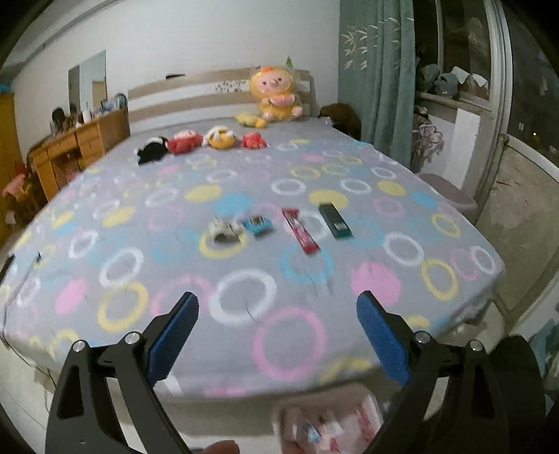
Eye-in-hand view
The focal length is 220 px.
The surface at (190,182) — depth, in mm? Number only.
654
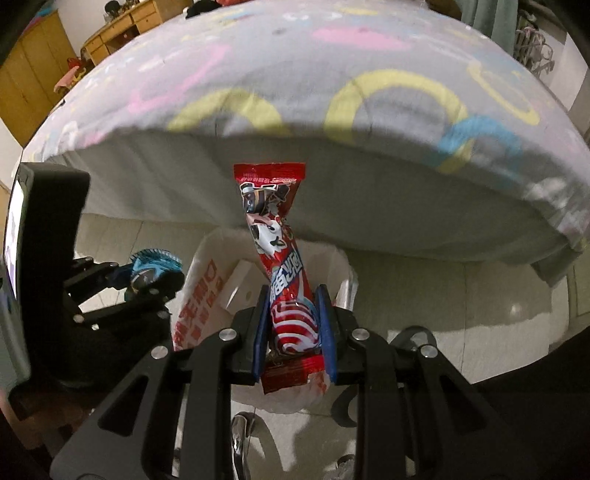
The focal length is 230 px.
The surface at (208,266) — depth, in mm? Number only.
339
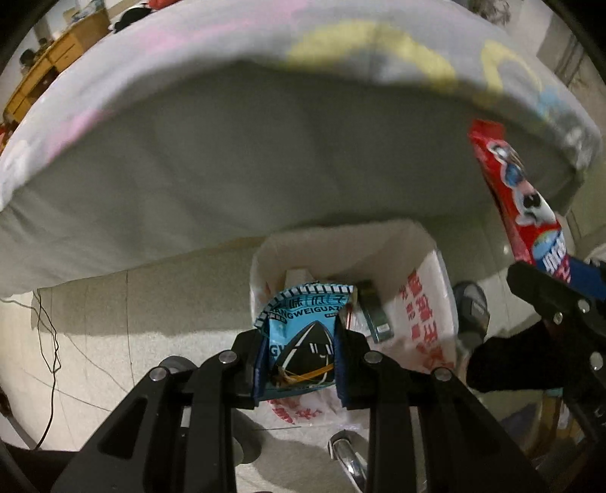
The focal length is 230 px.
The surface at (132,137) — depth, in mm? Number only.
89
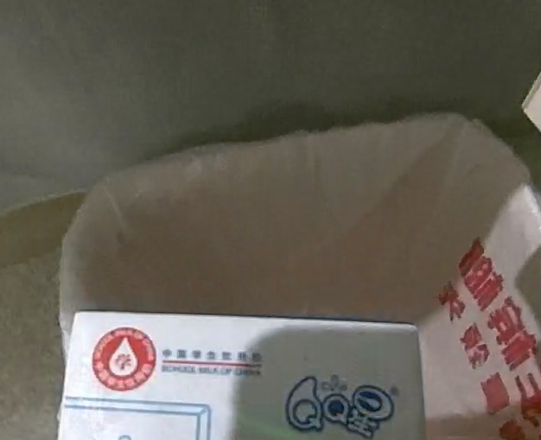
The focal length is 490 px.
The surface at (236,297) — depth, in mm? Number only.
325
